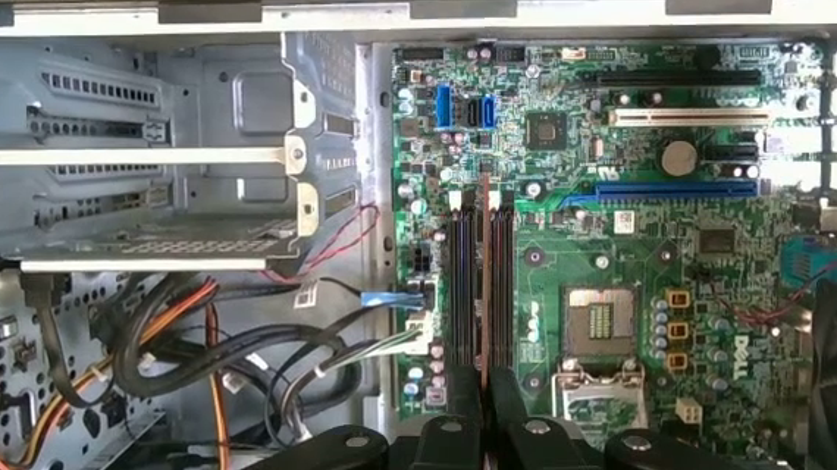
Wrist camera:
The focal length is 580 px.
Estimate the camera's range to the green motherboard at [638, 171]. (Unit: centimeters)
33.1 cm

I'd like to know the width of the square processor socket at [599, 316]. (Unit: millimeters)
41 mm

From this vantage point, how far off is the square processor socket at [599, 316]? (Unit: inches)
13.3 in

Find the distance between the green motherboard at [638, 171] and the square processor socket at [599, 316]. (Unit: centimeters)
8.7 cm

